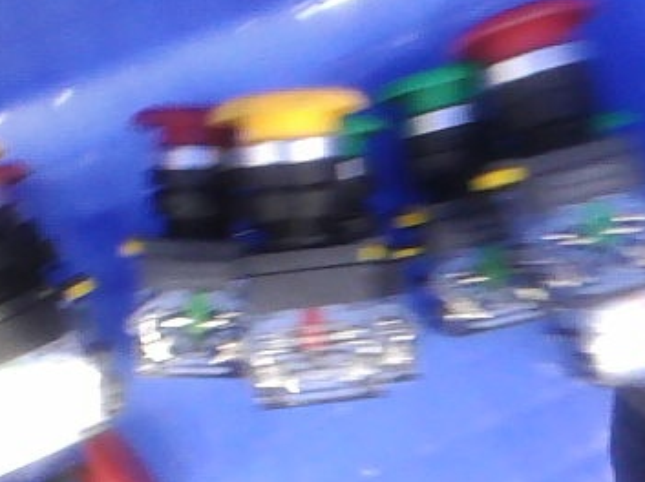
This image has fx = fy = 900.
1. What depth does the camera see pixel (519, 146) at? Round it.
24 cm
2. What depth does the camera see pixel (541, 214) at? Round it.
23 cm
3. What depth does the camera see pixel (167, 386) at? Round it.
27 cm
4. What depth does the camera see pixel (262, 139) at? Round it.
22 cm
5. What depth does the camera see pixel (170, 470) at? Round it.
26 cm
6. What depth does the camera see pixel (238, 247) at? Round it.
24 cm
